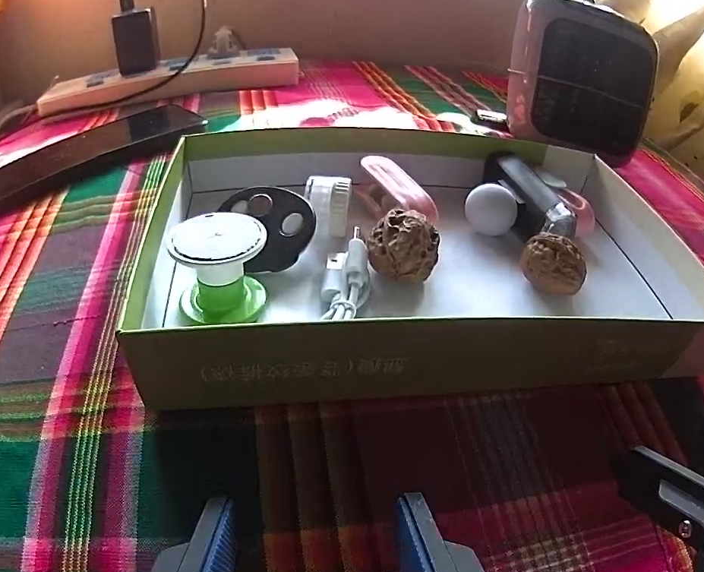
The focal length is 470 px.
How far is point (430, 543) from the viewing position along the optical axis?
8.7 centimetres

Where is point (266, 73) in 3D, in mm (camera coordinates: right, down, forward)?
(-75, -207, 411)

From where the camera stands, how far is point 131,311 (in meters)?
0.126

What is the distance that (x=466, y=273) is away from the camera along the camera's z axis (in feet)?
0.677

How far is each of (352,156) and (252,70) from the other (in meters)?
0.227

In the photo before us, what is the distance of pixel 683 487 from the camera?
0.103 metres

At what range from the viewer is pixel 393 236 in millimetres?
183

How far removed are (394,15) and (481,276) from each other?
473 millimetres

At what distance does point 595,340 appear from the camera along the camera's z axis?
0.481ft

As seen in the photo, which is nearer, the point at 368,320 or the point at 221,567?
the point at 221,567

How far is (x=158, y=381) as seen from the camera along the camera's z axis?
0.424 feet

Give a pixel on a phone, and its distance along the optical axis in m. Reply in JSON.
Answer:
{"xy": [95, 153], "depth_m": 0.272}

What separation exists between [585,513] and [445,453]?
0.169ft

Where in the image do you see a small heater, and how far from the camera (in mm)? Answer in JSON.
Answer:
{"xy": [581, 77], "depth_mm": 299}

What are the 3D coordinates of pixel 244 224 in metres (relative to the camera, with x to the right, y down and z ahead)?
(-0.037, -0.022, 0.162)

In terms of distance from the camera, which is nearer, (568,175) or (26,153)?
(568,175)

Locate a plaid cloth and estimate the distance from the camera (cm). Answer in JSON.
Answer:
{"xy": [11, 479], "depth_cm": 11.3}

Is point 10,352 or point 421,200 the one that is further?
point 421,200

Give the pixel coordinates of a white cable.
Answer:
(345, 278)

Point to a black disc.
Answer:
(273,217)

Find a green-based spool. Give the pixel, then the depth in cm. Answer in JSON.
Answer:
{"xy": [220, 267], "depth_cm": 15.0}

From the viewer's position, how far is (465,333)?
135 mm

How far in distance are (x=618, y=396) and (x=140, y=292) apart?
0.179 meters
